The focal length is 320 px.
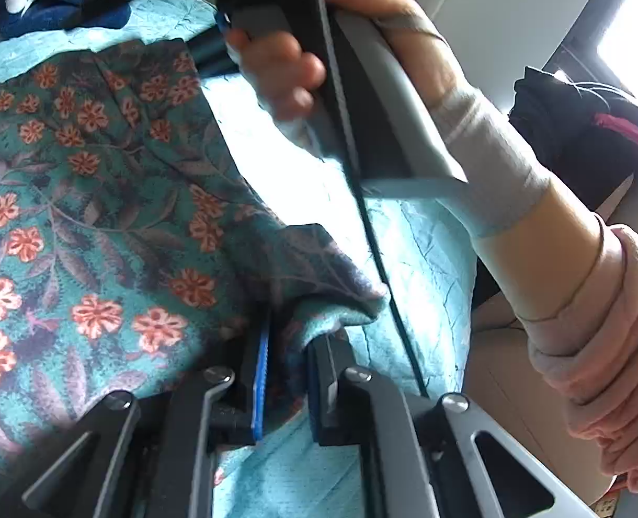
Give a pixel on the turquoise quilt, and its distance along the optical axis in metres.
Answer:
[286, 494], 0.116 metres

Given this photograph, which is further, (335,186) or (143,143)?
(335,186)

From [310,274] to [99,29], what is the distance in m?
0.432

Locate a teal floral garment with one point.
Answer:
(56, 196)

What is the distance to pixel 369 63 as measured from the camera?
0.097m

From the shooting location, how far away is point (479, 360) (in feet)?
1.749

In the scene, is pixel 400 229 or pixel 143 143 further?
pixel 400 229

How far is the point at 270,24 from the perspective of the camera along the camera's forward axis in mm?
99

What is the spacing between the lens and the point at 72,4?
0.208 metres

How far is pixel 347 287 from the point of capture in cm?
10.6

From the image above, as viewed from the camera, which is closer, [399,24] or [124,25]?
[399,24]

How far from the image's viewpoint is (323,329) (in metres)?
0.101

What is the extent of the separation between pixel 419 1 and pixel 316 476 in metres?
1.124

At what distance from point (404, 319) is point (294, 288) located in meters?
0.125

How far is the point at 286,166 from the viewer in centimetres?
25.4

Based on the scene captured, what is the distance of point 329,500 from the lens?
12.1 centimetres

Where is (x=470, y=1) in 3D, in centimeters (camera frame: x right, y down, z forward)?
(53.2, -82.3, 71.5)

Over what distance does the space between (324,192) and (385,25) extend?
0.519ft

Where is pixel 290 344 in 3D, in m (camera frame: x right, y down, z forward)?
(-0.008, 0.026, 0.097)
